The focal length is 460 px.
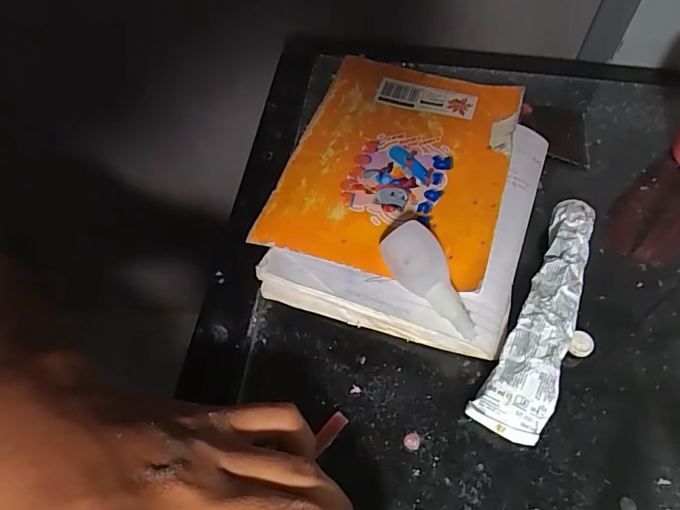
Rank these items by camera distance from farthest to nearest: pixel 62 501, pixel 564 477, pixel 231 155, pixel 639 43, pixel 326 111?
pixel 231 155 → pixel 639 43 → pixel 326 111 → pixel 564 477 → pixel 62 501

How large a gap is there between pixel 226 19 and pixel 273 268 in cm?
37.2

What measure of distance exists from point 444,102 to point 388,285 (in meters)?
0.181

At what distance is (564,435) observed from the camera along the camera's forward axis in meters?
0.246

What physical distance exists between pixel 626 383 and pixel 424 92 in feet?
0.896

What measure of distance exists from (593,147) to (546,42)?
26.9cm

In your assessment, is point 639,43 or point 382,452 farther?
point 639,43

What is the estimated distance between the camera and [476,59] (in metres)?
0.465

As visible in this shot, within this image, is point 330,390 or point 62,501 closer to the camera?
point 62,501

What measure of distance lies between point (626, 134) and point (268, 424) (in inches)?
15.49

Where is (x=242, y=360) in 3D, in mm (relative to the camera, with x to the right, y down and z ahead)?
(-58, 64, 282)

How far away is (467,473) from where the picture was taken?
0.237m

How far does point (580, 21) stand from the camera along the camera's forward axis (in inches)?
21.16

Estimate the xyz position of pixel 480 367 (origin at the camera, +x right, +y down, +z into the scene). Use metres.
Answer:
(0.086, 0.069, 0.271)

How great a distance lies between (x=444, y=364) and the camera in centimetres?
27.4

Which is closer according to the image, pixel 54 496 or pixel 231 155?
pixel 54 496

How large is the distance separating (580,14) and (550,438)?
1.698 feet

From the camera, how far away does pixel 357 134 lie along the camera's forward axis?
367 millimetres

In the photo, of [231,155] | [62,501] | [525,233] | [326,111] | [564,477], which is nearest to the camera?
[62,501]

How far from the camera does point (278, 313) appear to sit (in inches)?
11.74

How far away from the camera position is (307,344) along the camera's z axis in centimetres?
28.2

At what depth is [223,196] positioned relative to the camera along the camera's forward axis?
2.528 feet

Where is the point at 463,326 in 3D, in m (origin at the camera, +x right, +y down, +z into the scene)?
(0.072, 0.042, 0.257)
